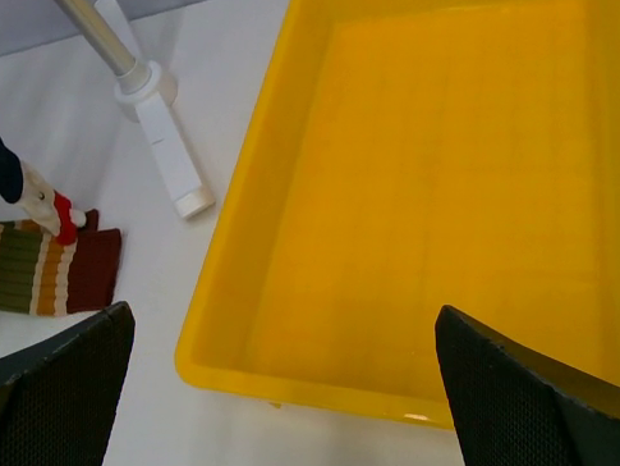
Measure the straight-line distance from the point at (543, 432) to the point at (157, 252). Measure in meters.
0.355 meters
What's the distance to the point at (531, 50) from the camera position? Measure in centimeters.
39.1 centimeters
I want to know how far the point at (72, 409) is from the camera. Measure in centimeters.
10.5 centimeters
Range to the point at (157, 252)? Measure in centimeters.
40.1 centimeters
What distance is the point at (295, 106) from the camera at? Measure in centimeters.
39.9 centimeters
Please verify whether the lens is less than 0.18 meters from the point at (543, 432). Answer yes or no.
yes
